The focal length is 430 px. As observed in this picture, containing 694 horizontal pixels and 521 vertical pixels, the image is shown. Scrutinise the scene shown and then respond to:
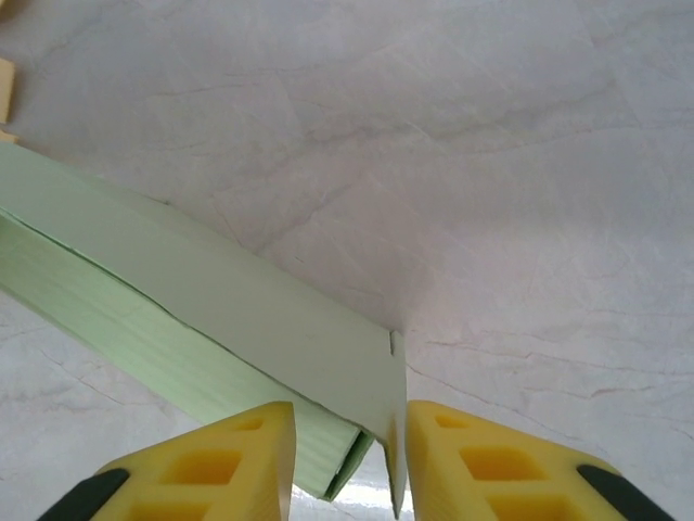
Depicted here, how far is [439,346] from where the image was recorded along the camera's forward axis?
0.214 m

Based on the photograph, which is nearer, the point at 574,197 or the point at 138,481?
the point at 138,481

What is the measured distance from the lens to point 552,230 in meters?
0.208

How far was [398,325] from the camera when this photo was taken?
0.217 m

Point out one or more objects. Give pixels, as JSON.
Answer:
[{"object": "box", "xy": [218, 305]}]

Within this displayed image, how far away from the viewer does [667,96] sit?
0.665 ft

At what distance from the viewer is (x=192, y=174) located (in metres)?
0.235

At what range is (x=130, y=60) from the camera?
0.243 meters

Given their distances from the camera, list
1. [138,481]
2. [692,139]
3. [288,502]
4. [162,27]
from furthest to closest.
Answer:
1. [162,27]
2. [692,139]
3. [288,502]
4. [138,481]

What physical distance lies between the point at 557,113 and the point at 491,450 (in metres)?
0.193

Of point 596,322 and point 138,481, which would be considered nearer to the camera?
point 138,481

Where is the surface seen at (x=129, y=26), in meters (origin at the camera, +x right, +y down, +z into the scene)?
(-0.122, -0.136, 0.243)

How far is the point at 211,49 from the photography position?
236 millimetres

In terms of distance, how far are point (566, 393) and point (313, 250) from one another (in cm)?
14.3

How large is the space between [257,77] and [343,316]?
0.451ft

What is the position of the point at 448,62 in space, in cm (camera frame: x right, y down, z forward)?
(5.5, -10.2, 21.8)

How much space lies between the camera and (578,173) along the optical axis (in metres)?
0.207

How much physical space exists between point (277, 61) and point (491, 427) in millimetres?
217
